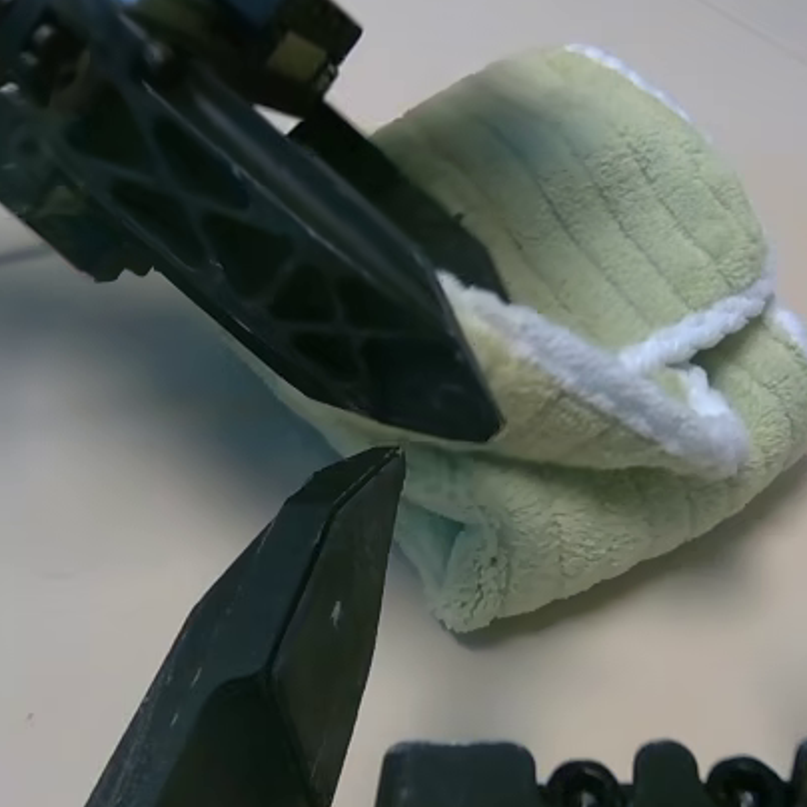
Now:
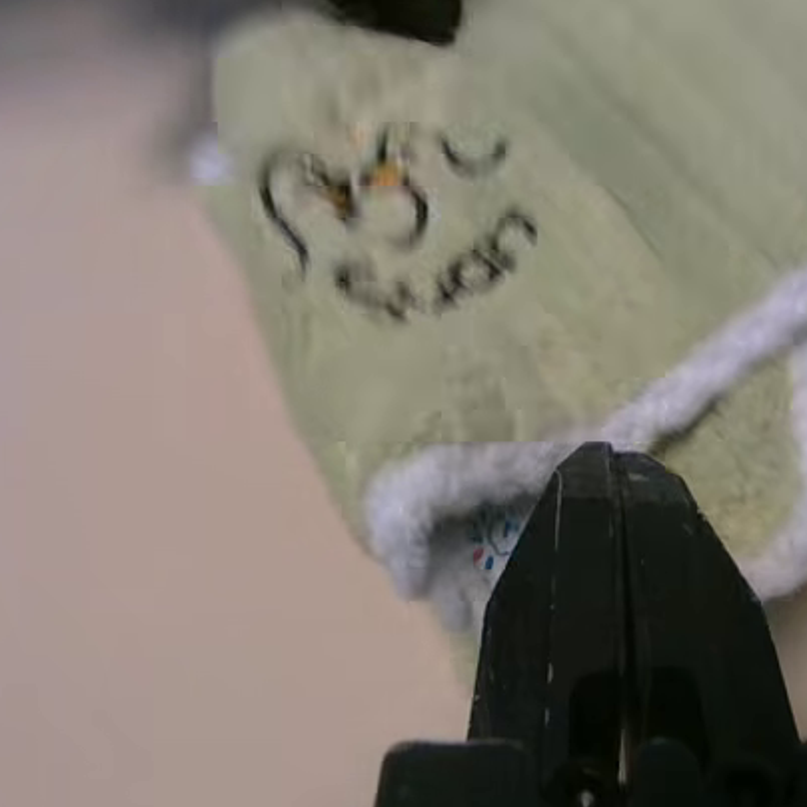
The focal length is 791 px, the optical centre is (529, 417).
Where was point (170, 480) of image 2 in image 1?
[180, 516]
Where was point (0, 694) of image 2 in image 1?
[35, 681]
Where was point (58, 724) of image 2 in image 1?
[90, 701]
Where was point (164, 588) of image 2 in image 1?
[180, 594]
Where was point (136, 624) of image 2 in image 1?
[157, 622]
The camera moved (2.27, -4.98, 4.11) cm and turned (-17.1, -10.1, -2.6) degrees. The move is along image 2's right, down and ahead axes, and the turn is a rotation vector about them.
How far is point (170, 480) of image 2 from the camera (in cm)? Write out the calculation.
Same point in image 1: (180, 516)
Lens distortion: small
With the camera's turn undone = (180, 516) rotated by (17.1, 10.1, 2.6) degrees = (336, 266)
Disparity in y = 266 - 480 = -214 px
Pixels from centre = 266 - 417 = -151 px
Depth = (focal length * move down - pixels from centre * move ahead) / disparity = (791 * (-4.98) - (-151) * 4.11) / (-214) = (-3939.18 - (-620.61)) / (-214) = -3318.57 / (-214) = 15.5 cm
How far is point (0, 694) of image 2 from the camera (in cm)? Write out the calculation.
Same point in image 1: (35, 681)
Lens distortion: small
With the camera's turn undone = (35, 681) rotated by (17.1, 10.1, 2.6) degrees = (224, 407)
Disparity in y = 407 - 694 = -287 px
Pixels from centre = 407 - 417 = -10 px
Depth = (focal length * move down - pixels from centre * move ahead) / disparity = (791 * (-4.98) - (-10) * 4.11) / (-287) = (-3939.18 - (-41.1)) / (-287) = -3898.08 / (-287) = 13.6 cm
